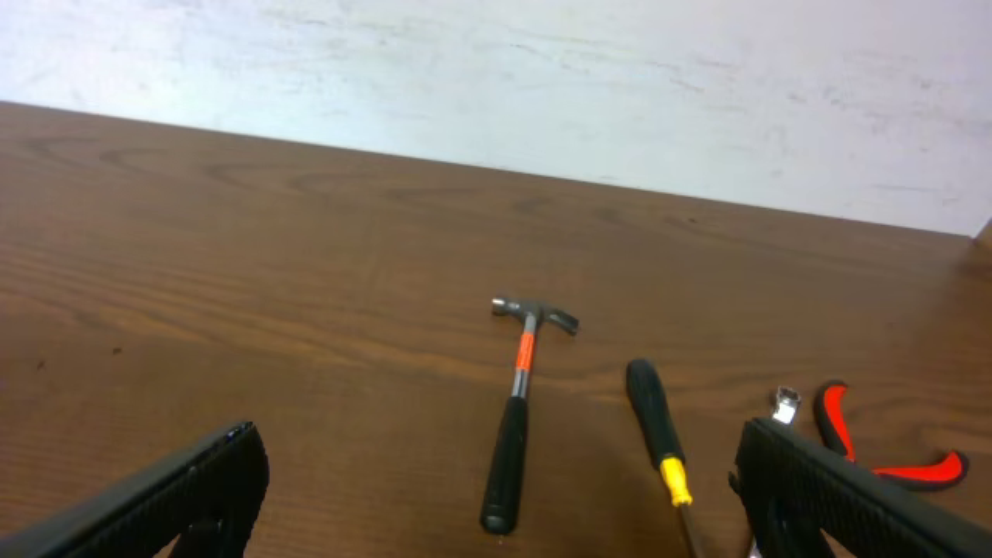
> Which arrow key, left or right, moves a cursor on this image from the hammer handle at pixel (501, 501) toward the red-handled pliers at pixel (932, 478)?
right
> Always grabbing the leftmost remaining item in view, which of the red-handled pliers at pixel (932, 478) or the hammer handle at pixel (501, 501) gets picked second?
the red-handled pliers
